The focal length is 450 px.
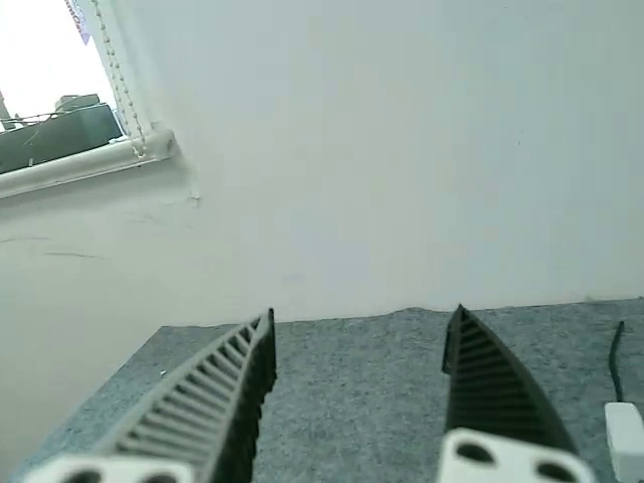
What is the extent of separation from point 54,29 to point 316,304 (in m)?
0.509

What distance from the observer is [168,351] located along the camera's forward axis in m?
0.591

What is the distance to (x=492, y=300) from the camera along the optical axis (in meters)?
0.505

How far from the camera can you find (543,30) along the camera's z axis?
1.324 ft

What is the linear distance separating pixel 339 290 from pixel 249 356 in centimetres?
45.4

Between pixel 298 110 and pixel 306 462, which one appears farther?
pixel 298 110

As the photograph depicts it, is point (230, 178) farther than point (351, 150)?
Yes

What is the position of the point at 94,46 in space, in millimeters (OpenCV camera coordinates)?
(-257, -222, 519)

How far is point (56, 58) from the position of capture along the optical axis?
2.066 feet

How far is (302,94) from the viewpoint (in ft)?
1.583

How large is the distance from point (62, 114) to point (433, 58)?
1.605 ft

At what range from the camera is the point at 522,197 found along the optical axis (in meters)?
0.457

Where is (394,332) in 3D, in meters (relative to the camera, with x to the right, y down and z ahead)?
(0.085, 0.102, 0.510)

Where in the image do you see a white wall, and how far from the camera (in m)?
[401,150], 0.474 m

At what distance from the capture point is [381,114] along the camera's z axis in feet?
1.534

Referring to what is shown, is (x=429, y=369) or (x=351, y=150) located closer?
(x=429, y=369)

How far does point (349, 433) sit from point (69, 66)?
60.0 centimetres

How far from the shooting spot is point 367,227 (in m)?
0.516
